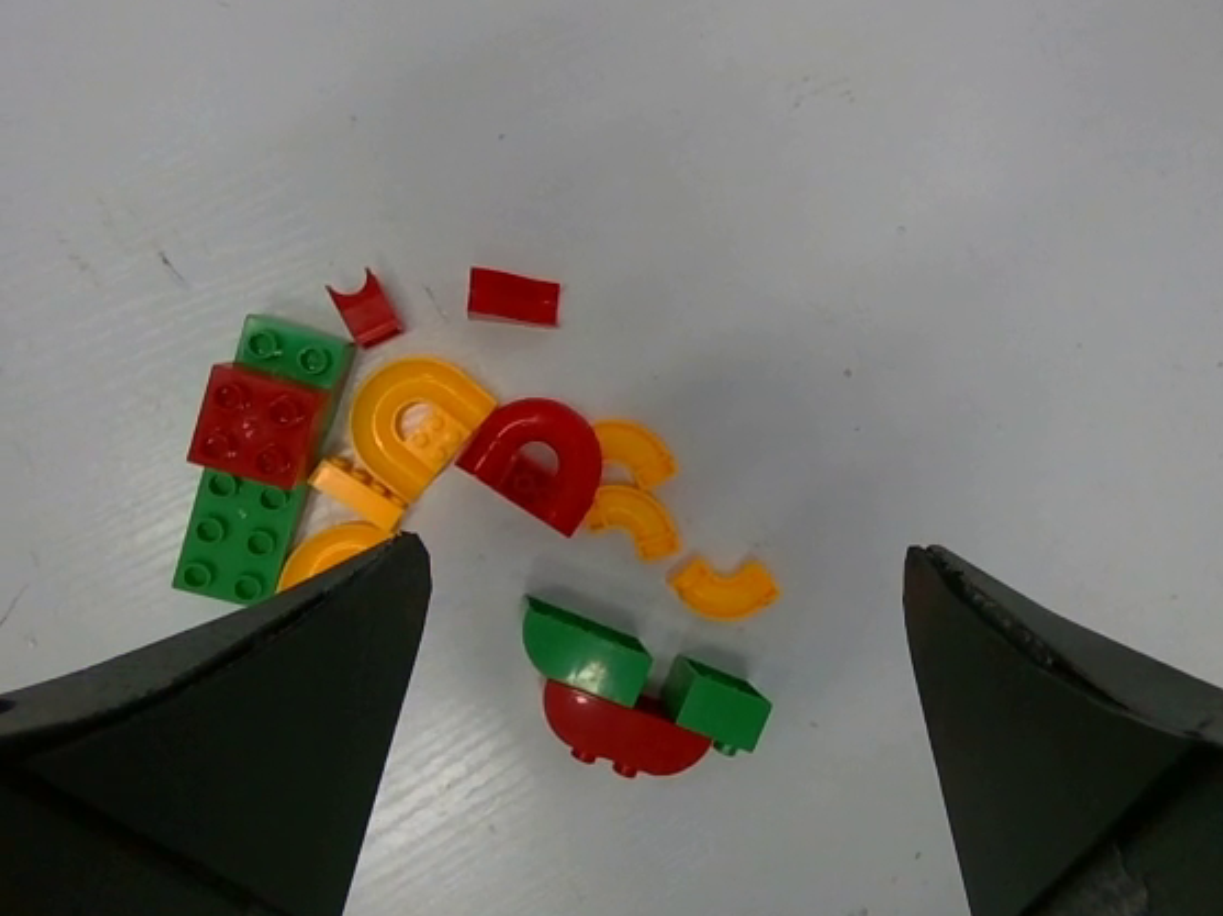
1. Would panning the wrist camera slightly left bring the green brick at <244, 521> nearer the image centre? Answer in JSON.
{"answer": "yes"}
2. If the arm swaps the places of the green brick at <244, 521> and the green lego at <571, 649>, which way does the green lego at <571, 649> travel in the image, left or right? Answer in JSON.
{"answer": "left"}
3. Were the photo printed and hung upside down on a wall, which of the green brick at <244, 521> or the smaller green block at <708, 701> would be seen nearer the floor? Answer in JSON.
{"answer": "the green brick"}
